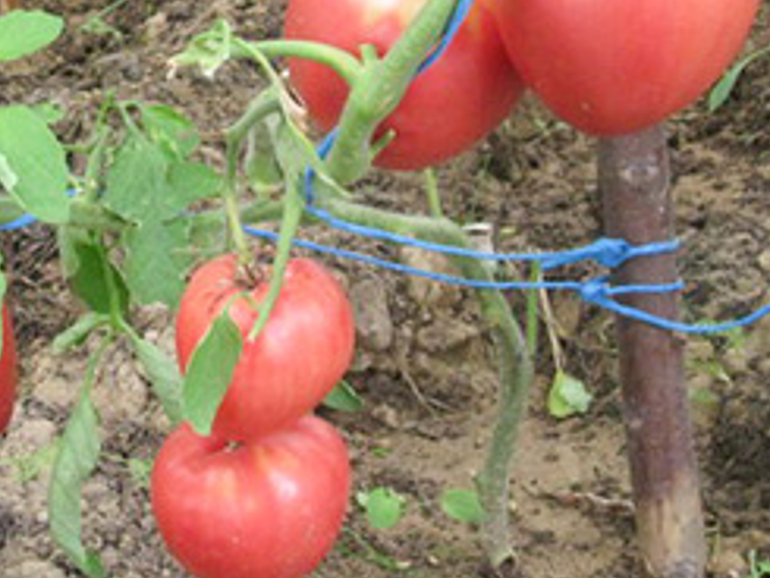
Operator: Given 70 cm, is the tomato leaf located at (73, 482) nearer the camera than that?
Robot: No.
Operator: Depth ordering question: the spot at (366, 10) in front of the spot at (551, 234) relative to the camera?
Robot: Yes.
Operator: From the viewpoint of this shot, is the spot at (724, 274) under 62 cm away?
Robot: No.
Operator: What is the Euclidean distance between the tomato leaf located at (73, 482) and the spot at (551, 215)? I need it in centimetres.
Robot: 68
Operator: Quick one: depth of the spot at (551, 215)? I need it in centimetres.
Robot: 165
